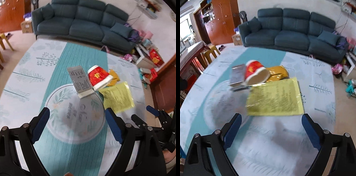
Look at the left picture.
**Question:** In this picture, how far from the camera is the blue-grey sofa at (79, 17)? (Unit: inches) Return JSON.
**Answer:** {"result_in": 54.6}

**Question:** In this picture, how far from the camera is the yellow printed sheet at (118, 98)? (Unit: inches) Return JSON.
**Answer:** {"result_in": 12.5}

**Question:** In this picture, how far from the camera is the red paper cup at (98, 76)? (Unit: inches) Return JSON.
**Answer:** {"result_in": 11.7}

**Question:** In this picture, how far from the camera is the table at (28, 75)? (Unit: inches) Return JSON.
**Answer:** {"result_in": 10.6}

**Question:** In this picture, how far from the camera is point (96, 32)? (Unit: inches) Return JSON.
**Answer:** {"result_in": 49.5}

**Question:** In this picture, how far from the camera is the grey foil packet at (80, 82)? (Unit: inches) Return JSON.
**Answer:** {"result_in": 11.7}

